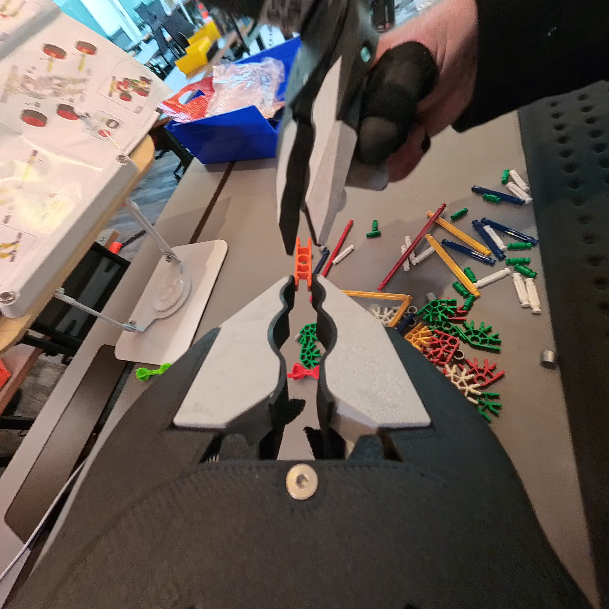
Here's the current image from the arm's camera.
viewer distance to pixel 9,535 = 334 millimeters
Euclidean pixel 9,535–the grey counter at 250,204 = 584 millimeters
measured depth of the grey counter at 250,204 = 477 millimeters
distant one of pixel 438,362, pixel 56,195 = Pixel 56,195
pixel 383,251 distance from viewpoint = 312 millimeters
pixel 411,213 camera distance = 322 millimeters
